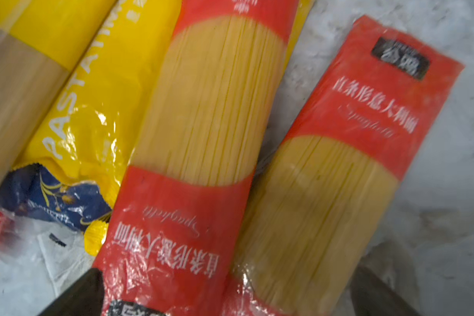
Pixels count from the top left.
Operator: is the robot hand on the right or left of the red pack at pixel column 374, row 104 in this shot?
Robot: Left
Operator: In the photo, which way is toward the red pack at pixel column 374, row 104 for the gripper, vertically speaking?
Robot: Up
